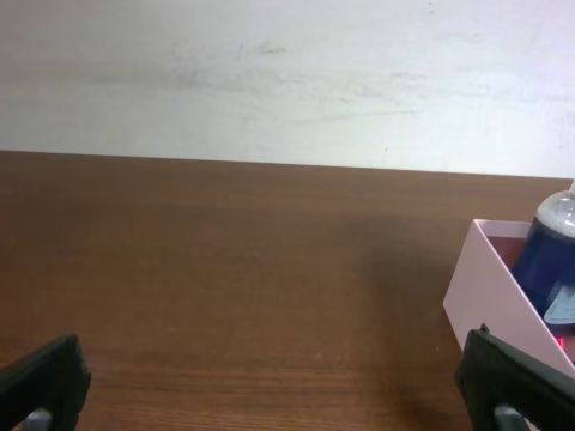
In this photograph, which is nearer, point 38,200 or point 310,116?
point 38,200

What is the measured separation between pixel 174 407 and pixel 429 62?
53.1 cm

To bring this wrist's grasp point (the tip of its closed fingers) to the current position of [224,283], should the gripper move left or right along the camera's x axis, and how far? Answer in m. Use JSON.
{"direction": "left", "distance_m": 0.057}

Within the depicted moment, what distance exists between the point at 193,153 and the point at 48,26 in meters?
0.269

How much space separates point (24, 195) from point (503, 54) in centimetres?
67.9

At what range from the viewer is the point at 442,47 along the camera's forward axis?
0.542 meters

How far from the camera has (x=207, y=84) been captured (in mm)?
577

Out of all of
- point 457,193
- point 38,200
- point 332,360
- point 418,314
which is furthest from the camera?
point 457,193

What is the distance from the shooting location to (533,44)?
1.755ft

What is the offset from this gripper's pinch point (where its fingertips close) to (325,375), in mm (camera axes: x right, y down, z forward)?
(31, 85, 194)

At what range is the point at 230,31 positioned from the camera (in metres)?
0.541

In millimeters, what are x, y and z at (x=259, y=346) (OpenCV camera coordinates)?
(-23, 105, 309)

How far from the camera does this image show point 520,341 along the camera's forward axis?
238mm

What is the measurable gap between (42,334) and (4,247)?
0.510 feet

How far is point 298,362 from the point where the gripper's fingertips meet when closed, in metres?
0.217

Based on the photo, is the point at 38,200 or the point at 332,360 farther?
the point at 38,200

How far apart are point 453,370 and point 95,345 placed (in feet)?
0.914

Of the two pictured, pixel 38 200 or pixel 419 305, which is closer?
pixel 419 305

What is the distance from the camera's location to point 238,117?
60.0cm

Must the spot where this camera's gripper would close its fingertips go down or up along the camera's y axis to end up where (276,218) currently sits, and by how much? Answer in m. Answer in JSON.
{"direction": "up", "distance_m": 0.030}

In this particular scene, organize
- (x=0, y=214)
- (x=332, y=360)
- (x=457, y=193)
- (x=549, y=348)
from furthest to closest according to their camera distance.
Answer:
(x=457, y=193) → (x=0, y=214) → (x=332, y=360) → (x=549, y=348)

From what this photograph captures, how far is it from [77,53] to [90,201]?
0.236m

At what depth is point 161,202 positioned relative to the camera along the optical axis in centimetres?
50.3

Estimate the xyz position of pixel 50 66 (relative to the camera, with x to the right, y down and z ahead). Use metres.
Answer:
(-0.355, -0.224, 0.570)

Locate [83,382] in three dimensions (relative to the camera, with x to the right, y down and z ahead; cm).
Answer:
(-5.0, 4.1, 9.3)

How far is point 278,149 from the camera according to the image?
0.623 m

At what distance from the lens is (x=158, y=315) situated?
1.088ft
